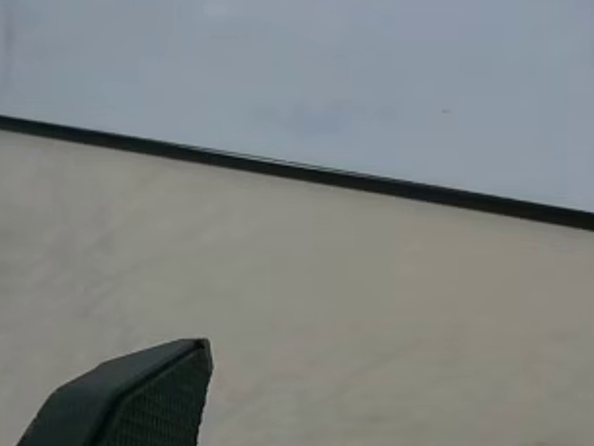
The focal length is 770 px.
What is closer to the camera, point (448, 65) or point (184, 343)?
point (184, 343)

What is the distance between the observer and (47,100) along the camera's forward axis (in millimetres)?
244

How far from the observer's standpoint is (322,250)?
194 millimetres

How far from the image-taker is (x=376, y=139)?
19.0 cm

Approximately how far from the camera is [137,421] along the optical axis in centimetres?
7.8

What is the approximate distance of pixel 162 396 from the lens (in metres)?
0.085

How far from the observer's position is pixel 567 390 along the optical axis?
152 mm

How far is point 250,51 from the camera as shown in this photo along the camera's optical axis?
19.7 centimetres

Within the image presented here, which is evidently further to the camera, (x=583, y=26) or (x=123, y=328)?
(x=123, y=328)

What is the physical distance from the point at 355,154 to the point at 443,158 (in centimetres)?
2.3

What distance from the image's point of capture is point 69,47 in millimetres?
229

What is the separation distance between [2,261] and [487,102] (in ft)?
0.449

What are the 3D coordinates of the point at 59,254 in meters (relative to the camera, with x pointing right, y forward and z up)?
(-0.064, 0.216, -0.009)

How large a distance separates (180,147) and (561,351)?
122 millimetres

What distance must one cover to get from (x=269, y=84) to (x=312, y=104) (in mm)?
13

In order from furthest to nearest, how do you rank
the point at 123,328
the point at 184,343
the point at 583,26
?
the point at 123,328, the point at 583,26, the point at 184,343

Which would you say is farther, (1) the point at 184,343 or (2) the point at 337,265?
(2) the point at 337,265

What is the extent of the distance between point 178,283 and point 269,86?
0.055 metres

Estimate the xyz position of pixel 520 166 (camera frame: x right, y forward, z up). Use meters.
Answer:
(0.052, 0.175, 0.013)

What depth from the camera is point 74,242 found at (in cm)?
21.7

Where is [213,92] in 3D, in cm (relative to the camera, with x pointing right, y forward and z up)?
(-2.1, 20.9, 3.4)

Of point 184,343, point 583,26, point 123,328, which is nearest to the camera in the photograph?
point 184,343

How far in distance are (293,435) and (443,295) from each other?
4.7 cm
